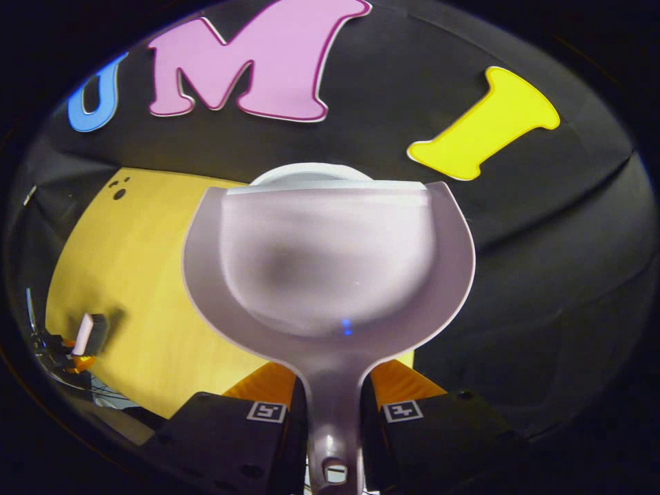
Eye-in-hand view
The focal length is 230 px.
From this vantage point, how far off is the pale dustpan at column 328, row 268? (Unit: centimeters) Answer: About 16.5 centimeters.
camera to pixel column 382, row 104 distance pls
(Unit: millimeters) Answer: About 250 millimeters from the camera.
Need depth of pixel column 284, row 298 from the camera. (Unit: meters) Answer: Somewhere near 0.156 meters.
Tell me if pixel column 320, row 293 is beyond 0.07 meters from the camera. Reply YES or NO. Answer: YES
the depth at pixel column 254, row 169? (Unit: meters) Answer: It's 0.462 meters away.
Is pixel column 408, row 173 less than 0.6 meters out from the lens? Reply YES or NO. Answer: YES
